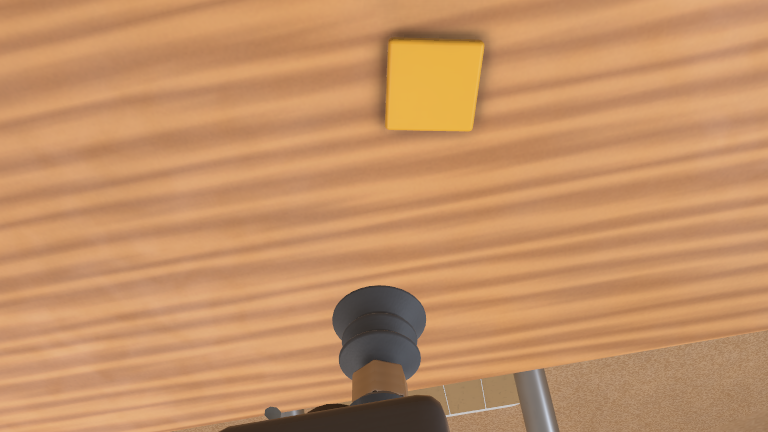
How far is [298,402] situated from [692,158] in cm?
27.5

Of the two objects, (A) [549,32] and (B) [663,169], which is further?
(B) [663,169]

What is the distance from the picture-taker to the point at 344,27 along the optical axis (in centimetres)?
20.4

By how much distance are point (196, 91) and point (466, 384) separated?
1.185 meters

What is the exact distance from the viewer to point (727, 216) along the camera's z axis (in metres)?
0.263

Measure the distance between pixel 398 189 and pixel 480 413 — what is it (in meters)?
1.487

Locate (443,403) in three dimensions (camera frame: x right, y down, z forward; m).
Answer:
(0.155, 0.490, 1.299)

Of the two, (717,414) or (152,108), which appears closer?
(152,108)

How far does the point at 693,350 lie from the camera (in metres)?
1.432

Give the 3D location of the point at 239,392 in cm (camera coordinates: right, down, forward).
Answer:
(-9.5, 11.6, 32.8)

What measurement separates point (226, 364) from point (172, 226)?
0.106m

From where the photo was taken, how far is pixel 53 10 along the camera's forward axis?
0.646 ft

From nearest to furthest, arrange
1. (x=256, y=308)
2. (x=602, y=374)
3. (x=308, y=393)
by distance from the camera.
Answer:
(x=256, y=308)
(x=308, y=393)
(x=602, y=374)

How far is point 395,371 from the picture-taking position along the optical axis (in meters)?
0.113

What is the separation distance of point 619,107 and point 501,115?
54 mm

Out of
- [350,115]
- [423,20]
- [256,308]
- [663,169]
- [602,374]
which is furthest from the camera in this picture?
[602,374]

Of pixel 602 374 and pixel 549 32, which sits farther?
pixel 602 374

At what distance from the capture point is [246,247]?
263 millimetres

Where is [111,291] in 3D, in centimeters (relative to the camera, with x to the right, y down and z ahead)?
(-15.2, 4.2, 27.7)

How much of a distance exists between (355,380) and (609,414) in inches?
68.74

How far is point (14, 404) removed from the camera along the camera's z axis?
32.7cm

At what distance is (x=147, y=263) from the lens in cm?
26.7

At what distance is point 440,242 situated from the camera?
0.873ft
